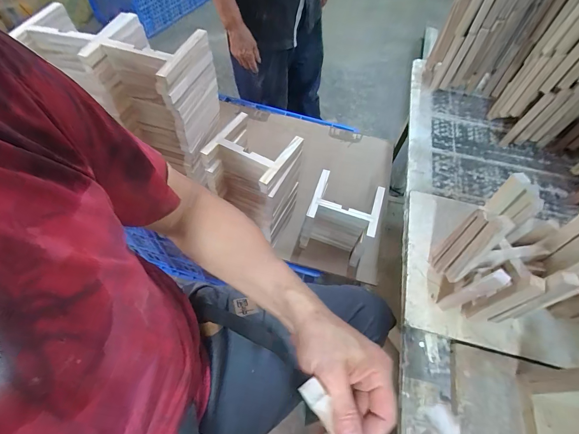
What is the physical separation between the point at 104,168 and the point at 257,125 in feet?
2.926

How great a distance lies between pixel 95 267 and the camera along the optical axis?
20.3cm

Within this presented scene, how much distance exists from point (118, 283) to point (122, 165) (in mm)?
103

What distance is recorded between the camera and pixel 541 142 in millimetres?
713

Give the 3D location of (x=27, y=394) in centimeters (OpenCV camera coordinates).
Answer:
(-14.3, 9.7, 16.2)

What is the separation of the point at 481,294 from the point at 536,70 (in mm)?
542

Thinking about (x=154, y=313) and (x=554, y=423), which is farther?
(x=554, y=423)

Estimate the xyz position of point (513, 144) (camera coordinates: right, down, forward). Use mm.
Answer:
(551, -178, 728)

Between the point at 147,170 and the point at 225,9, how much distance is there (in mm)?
732

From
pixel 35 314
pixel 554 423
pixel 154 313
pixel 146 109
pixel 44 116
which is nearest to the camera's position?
pixel 35 314

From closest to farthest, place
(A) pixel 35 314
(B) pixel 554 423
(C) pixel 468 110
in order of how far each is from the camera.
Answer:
(A) pixel 35 314, (B) pixel 554 423, (C) pixel 468 110

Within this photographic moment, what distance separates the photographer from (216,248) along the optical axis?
35.5 centimetres

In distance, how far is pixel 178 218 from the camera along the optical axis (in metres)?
0.381

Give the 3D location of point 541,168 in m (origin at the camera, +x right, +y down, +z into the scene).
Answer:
(0.615, -0.119, 0.722)

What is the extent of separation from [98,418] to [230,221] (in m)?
0.221

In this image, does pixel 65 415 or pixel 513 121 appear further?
pixel 513 121

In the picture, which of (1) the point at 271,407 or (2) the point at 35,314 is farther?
(1) the point at 271,407

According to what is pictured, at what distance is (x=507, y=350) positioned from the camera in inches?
18.89

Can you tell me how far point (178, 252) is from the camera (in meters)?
0.519

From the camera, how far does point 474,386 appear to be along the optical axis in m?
0.445

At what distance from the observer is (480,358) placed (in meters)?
0.471

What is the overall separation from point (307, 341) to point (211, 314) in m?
0.211

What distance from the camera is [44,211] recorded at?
176 millimetres
